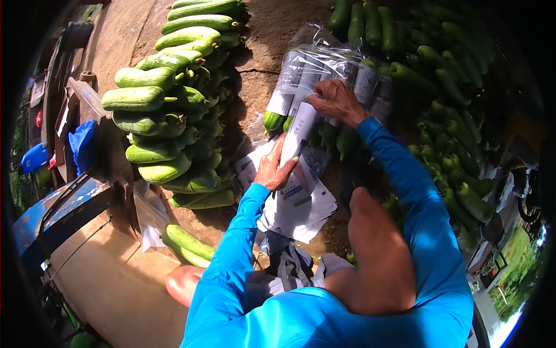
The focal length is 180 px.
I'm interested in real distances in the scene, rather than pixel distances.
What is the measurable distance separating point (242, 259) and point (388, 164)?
1.192 feet

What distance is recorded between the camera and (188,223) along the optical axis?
0.693m

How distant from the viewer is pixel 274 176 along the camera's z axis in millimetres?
414

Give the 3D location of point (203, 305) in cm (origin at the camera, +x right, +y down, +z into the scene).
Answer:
(-14.1, 22.2, 24.1)

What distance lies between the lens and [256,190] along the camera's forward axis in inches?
16.35

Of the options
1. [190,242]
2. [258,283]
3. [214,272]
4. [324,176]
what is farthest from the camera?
[190,242]

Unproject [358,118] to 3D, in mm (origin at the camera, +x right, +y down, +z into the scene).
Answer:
(150, -123, 308)

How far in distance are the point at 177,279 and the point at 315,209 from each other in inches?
20.36

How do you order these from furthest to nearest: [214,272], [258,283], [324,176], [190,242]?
[190,242], [324,176], [258,283], [214,272]

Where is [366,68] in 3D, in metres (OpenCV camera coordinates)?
(0.224, -0.300, 0.363)

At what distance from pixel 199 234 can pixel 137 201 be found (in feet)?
1.207

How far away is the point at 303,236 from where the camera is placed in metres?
0.667

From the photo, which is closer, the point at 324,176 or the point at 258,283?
the point at 258,283

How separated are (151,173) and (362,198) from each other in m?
0.532

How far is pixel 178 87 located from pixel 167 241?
72.0 centimetres

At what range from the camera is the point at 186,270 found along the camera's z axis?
0.435 m

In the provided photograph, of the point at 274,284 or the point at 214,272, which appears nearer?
the point at 214,272

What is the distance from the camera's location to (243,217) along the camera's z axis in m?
0.394

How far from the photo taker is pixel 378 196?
59.8 cm

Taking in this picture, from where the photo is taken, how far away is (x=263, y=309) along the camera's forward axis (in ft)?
0.764

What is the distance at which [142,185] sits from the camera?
61.7 cm

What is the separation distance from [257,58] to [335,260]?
677 mm

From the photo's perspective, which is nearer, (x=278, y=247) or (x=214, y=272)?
(x=214, y=272)
